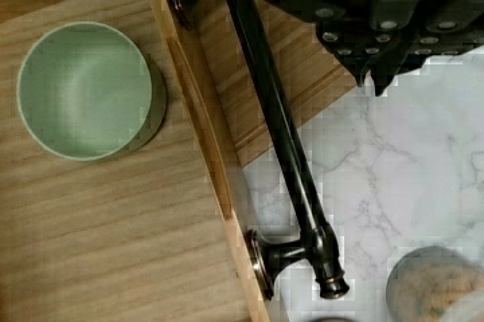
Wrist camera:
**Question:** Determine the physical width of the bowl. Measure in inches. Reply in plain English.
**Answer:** Just about 4.6 inches.

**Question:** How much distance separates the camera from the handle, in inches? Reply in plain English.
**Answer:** About 12.7 inches from the camera.

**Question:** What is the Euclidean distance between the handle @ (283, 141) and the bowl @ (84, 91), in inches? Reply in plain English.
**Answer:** Somewhere around 7.9 inches.

